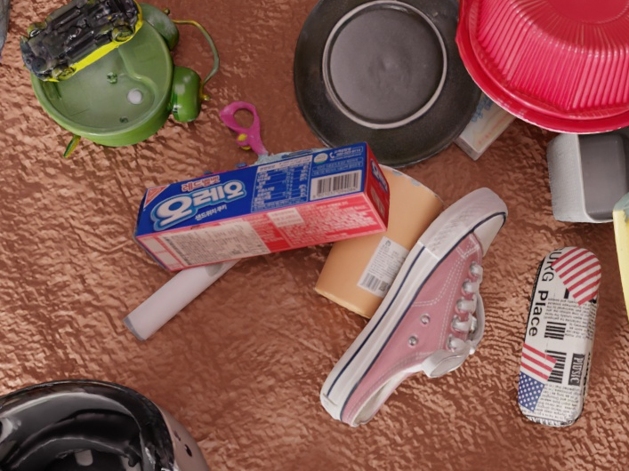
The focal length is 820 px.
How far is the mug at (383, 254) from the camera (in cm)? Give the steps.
Endpoints: (417, 180), (341, 306)
Actual size ≈ 13.0 cm
Size in the image = √((417 - 341)² + (306 - 180)²) = 147 px
Depth = focal length × actual size / size in the image = 820 × 13.0 / 147 = 72.5 cm
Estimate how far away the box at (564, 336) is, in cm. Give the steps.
Endpoints: (572, 247), (546, 425)
Actual size ≈ 16.1 cm
Size in the image = √((572 - 546)² + (425 - 247)²) = 180 px
Depth = focal length × actual size / size in the image = 820 × 16.1 / 180 = 73.3 cm
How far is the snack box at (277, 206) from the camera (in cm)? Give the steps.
Endpoints: (134, 230), (387, 185)
Actual size ≈ 21.4 cm
Size in the image = √((387 - 134)² + (230 - 185)²) = 257 px
Depth = focal length × actual size / size in the image = 820 × 21.4 / 257 = 68.3 cm
